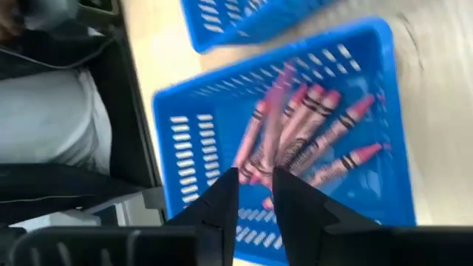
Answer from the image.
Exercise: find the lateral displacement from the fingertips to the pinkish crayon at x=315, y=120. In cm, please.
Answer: 4 centimetres right
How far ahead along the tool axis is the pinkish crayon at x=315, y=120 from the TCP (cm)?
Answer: 5 centimetres
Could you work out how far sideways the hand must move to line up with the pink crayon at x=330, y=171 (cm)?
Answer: 5 centimetres right
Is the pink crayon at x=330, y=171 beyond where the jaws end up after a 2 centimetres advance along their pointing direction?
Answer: yes
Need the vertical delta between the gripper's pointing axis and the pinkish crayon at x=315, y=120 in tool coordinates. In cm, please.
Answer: 1 centimetre up
